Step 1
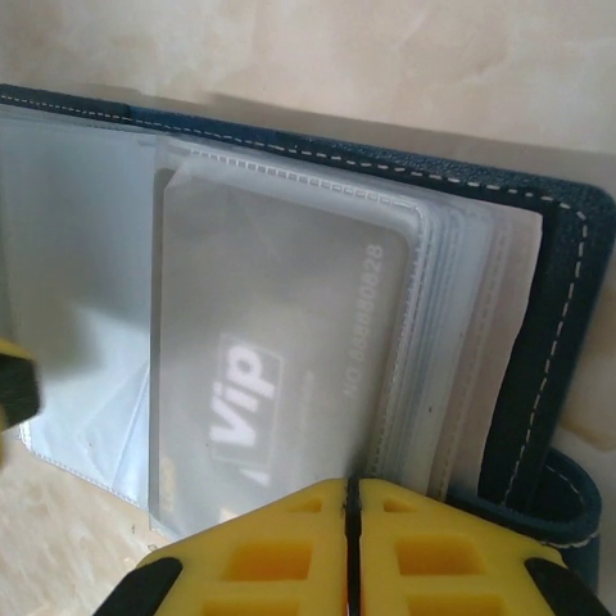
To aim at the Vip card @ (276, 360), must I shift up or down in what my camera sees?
up

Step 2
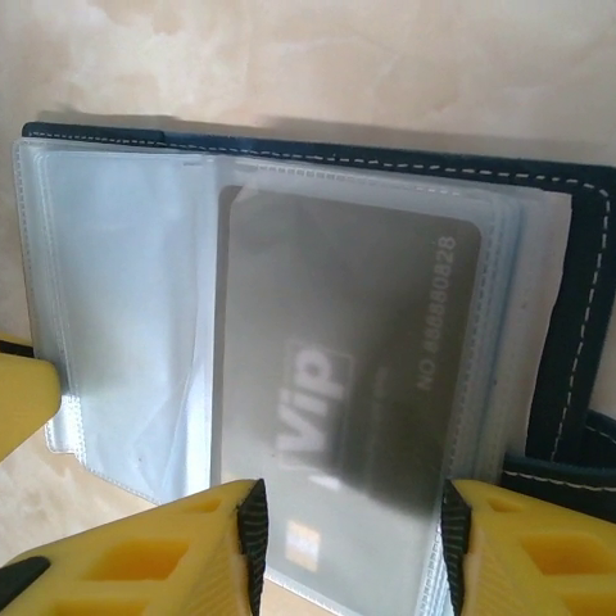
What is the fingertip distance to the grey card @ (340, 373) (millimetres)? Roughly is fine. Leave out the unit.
25

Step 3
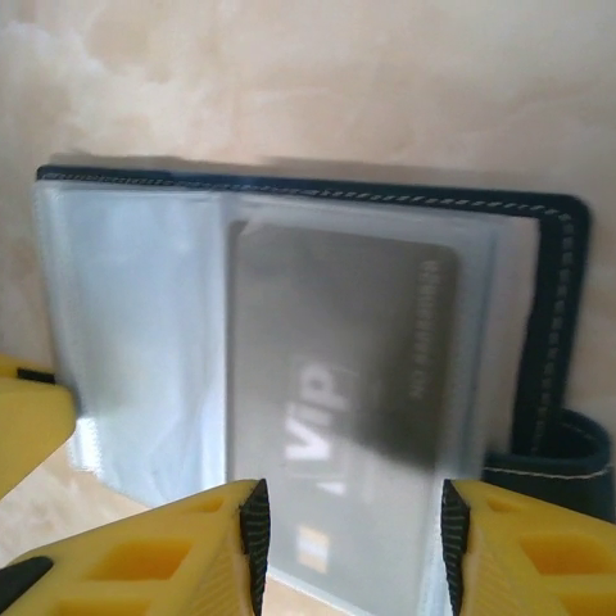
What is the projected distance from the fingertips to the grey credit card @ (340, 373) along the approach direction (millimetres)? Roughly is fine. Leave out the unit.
25

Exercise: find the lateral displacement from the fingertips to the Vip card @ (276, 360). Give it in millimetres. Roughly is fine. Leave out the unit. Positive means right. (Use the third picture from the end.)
-15

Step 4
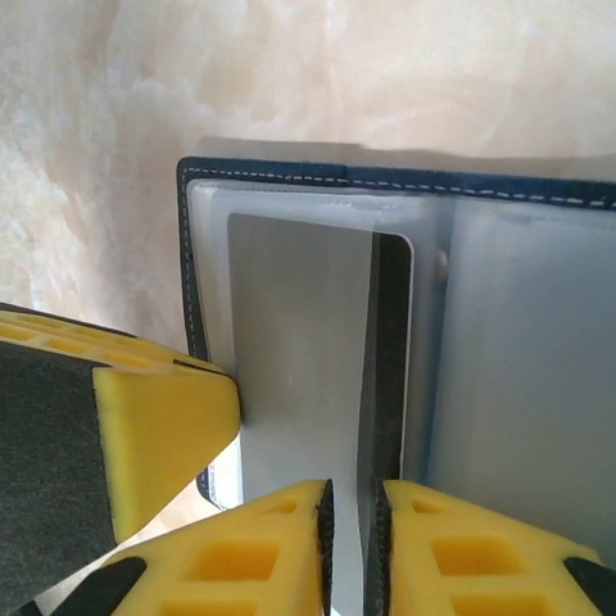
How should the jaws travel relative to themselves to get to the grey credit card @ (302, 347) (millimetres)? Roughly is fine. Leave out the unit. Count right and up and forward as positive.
[-12, +15, +33]

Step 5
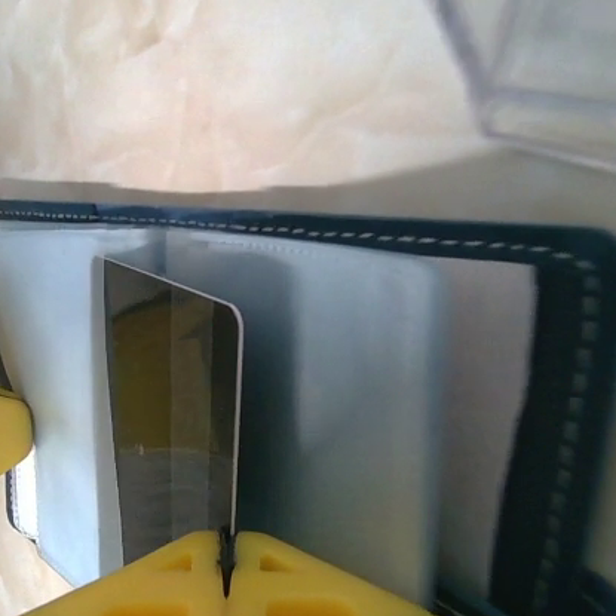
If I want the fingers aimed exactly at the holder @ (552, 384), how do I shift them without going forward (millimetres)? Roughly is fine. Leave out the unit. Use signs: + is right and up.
[+39, +37]

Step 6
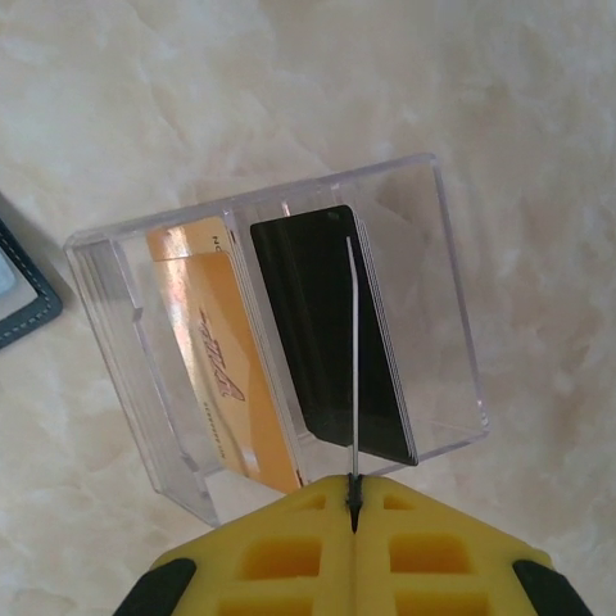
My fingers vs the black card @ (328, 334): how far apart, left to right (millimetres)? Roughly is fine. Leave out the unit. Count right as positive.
-8

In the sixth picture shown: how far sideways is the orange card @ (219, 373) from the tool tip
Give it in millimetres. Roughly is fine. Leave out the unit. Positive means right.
-47

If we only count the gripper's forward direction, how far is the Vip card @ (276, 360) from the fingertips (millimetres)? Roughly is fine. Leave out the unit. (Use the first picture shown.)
11

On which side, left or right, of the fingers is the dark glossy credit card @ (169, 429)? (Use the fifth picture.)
left

